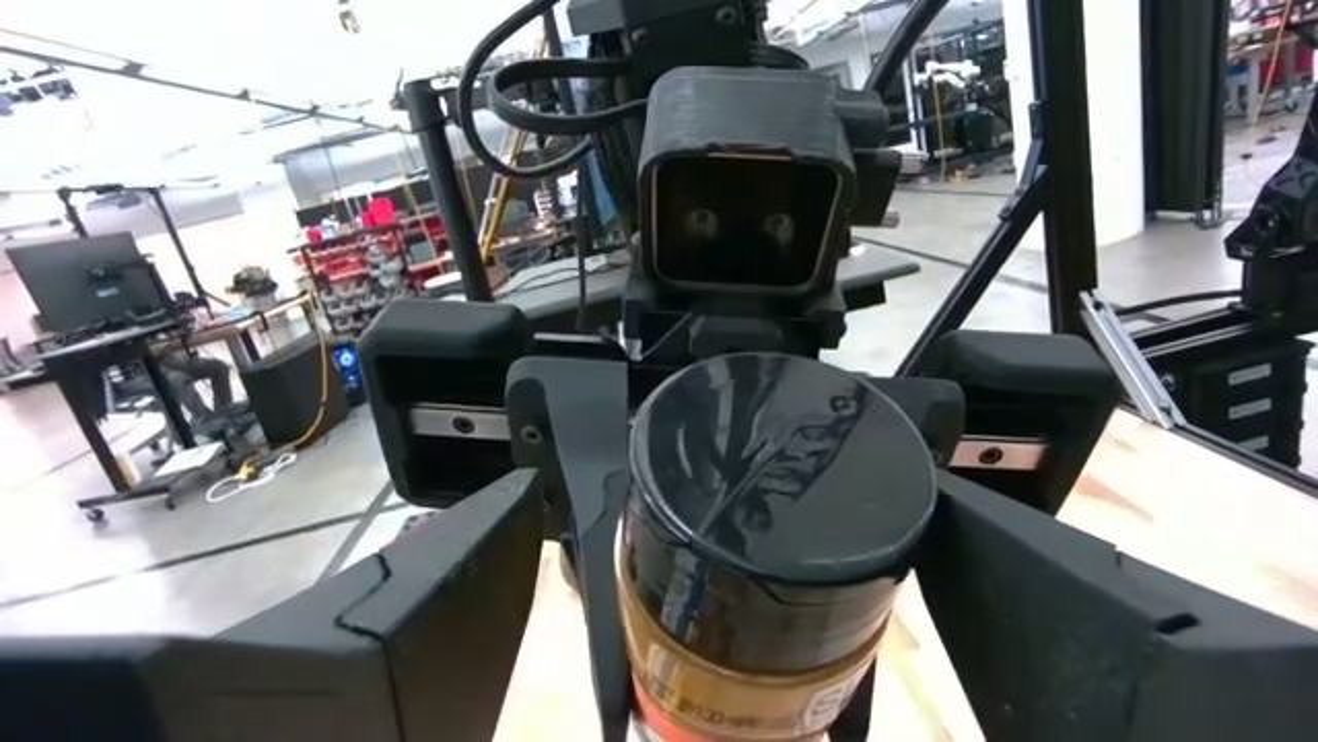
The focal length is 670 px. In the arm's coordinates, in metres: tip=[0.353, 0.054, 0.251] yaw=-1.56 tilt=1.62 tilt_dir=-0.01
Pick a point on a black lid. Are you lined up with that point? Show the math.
Black lid: at (773, 485)
Where the gripper would land if it went straight down: (726, 493)
Error right in the image ≈ 0.007 m
Error up in the image ≈ -0.018 m
Image right, in the arm's axes = (cos(yaw), sin(yaw)) = (cos(-1.56), sin(-1.56)) = (0.011, -1.000)
Image up, in the arm's axes = (-sin(yaw), cos(yaw)) = (1.000, 0.011)
Move = error right · image right + error up · image up = 0.007 · (0.011, -1.000) + (-0.018) · (1.000, 0.011) = (-0.018, -0.007) m
New position = tip + move = (0.353, 0.054) + (-0.018, -0.007) = (0.335, 0.047) m
Distance to move = √((-0.018)² + (-0.007)²) = 0.019 m
Lined up (within 0.02 m)? 0.019 < 0.02, so yes
